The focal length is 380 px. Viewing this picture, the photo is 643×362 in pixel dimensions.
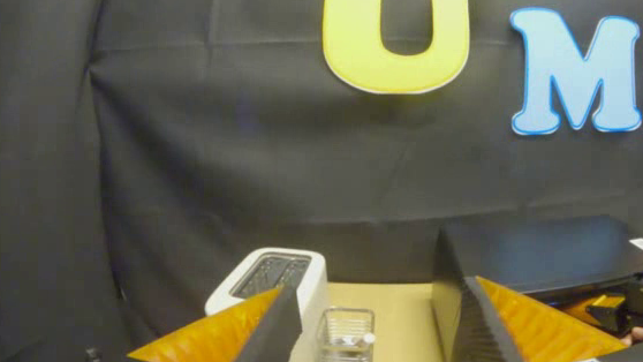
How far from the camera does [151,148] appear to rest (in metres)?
0.746

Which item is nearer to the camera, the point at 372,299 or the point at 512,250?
the point at 512,250

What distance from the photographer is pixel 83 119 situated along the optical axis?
0.672 meters

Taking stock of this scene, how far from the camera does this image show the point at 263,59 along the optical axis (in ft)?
2.282

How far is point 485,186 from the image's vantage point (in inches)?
28.64

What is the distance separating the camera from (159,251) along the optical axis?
0.825m

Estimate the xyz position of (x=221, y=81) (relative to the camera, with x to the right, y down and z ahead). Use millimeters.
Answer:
(-209, -223, 707)

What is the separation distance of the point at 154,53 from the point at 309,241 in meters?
0.564

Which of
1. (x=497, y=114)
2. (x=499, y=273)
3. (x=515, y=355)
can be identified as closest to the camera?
(x=515, y=355)

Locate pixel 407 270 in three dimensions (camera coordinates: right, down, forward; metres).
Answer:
(0.185, 0.232, 0.790)

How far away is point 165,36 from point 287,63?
0.284 meters

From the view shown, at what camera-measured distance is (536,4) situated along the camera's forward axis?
614 mm

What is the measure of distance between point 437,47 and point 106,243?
0.916 metres

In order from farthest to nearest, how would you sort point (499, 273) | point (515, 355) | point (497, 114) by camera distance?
point (497, 114), point (499, 273), point (515, 355)

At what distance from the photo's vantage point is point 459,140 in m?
0.706

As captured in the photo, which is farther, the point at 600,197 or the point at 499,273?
the point at 600,197

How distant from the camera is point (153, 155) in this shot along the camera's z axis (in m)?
0.752

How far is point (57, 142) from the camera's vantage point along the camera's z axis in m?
0.597

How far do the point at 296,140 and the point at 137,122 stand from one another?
0.357 metres

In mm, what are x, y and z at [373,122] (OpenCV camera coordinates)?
(103, -129, 710)

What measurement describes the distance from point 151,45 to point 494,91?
742mm

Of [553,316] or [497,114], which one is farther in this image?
[497,114]

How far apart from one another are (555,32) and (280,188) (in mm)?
710
